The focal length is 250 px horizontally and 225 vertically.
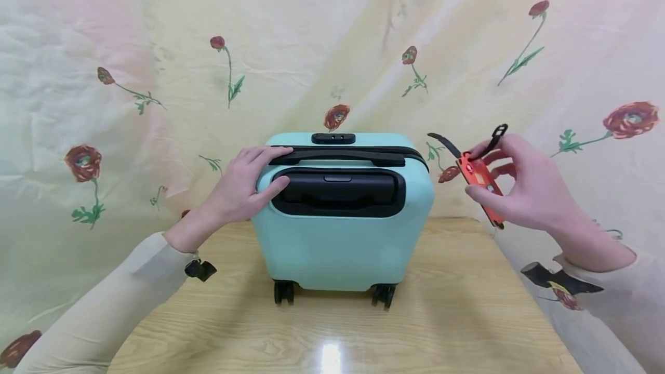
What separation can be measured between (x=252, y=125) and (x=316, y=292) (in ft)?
1.570

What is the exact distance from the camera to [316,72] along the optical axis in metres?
0.494

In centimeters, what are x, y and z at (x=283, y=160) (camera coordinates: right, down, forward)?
(-6.7, -4.7, 40.0)

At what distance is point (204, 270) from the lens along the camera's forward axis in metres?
0.376

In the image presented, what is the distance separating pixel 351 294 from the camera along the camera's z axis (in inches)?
23.85

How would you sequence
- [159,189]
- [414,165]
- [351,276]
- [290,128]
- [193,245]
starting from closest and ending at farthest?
[193,245] → [414,165] → [351,276] → [290,128] → [159,189]

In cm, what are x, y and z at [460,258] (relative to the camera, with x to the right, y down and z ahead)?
(38.7, 22.4, 69.8)

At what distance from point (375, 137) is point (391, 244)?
22.2 cm

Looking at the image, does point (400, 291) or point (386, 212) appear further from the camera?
point (400, 291)

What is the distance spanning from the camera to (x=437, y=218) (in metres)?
0.862

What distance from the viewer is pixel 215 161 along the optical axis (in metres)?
0.675

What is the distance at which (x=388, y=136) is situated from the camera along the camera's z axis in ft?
1.562

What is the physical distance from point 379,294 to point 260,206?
1.300 feet

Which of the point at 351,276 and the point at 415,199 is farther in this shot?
the point at 351,276

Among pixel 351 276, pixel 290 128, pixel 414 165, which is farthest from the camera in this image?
pixel 290 128

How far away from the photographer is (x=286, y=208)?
0.390m

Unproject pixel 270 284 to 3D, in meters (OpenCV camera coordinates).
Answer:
(-0.142, 0.285, 0.650)

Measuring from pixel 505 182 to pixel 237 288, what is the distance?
63.6 cm

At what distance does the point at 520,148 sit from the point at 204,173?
693 mm

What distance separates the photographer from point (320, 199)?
0.380m

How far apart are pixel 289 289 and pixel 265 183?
349 millimetres

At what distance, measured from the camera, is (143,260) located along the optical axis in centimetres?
30.2

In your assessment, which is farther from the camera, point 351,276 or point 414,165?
point 351,276
